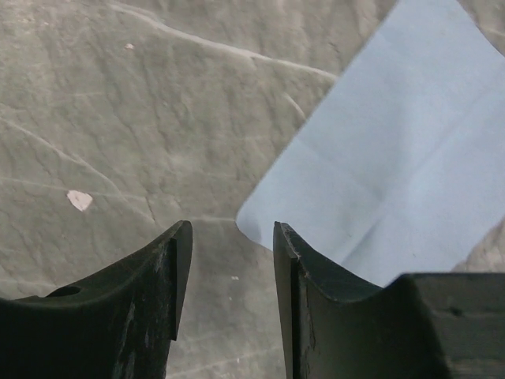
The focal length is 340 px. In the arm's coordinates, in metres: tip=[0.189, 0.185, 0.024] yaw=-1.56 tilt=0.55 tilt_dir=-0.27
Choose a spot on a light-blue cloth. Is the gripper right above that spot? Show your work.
Light-blue cloth: at (430, 140)
Where the gripper would land: (227, 214)
Gap right in the image ≈ 0.101 m
Gap up in the image ≈ 0.033 m
Image right, in the arm's axes = (cos(yaw), sin(yaw)) = (cos(-1.56), sin(-1.56)) = (0.011, -1.000)
Image up, in the arm's axes = (-sin(yaw), cos(yaw)) = (1.000, 0.011)
Move = gap right × image right + gap up × image up = 0.101 × (0.011, -1.000) + 0.033 × (1.000, 0.011) = (0.034, -0.101) m
New position = tip + move = (0.189, 0.185) + (0.034, -0.101) = (0.223, 0.084) m
Length of the move = √(0.034² + (-0.101)²) = 0.107 m
Lined up (within 0.02 m)? 0.107 ≥ 0.02, so no
